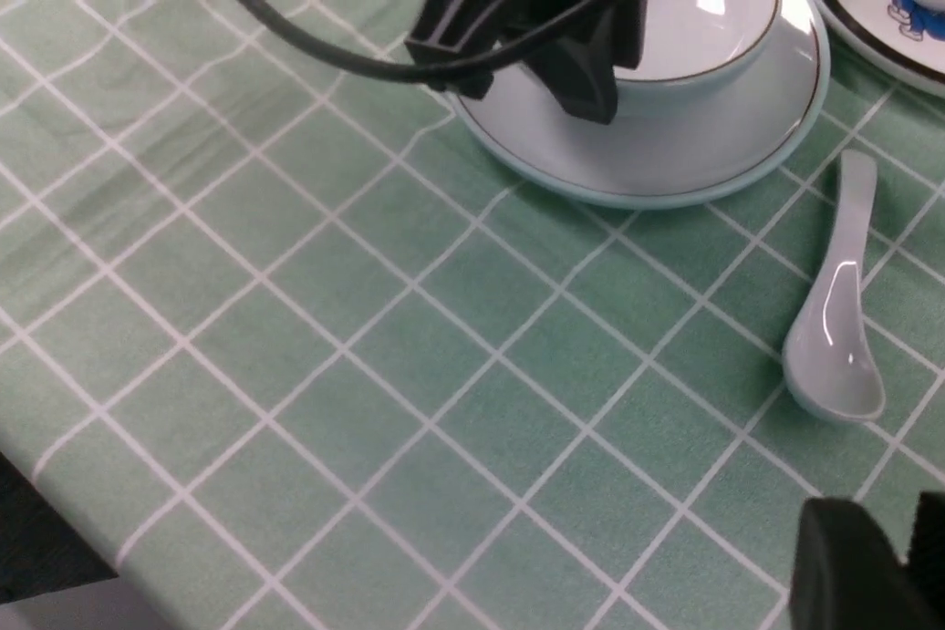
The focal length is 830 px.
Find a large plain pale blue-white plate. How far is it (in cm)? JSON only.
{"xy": [678, 158], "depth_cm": 36.9}
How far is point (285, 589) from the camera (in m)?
0.297
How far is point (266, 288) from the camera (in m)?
0.343
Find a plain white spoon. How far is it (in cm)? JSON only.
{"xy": [832, 375], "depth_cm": 34.0}
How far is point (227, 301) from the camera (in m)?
0.340
